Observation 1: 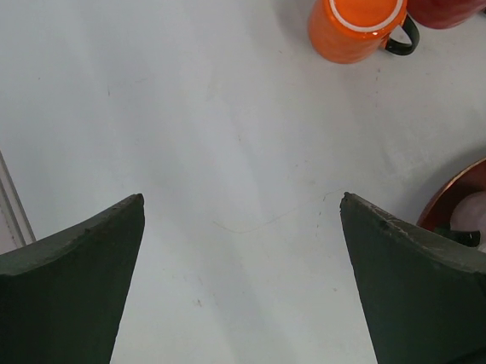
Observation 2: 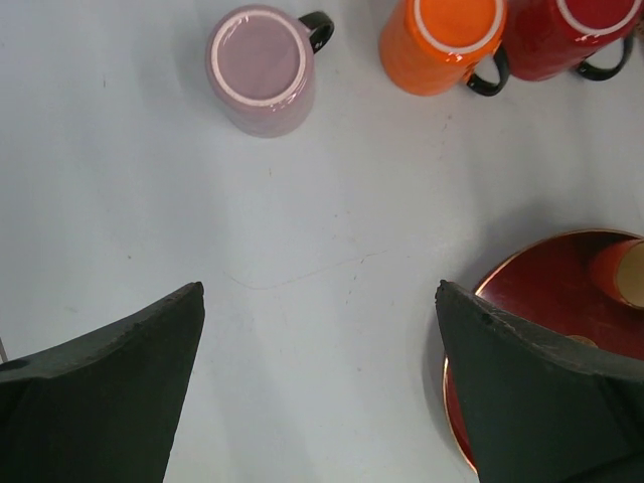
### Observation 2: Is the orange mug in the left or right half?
right

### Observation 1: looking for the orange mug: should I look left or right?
right

